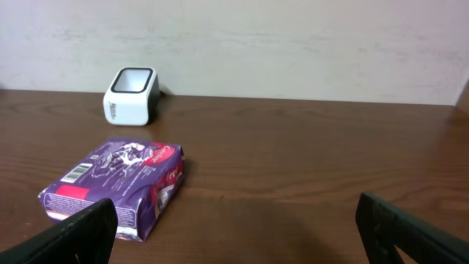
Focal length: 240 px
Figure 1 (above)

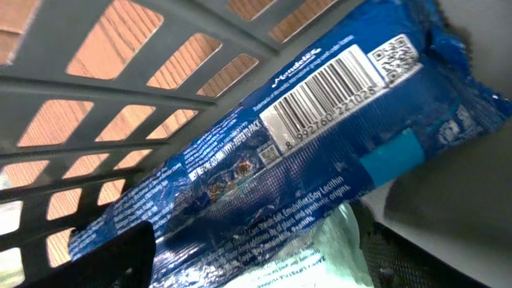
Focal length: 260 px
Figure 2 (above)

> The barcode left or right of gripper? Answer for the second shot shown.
Right
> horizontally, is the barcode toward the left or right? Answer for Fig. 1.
Left
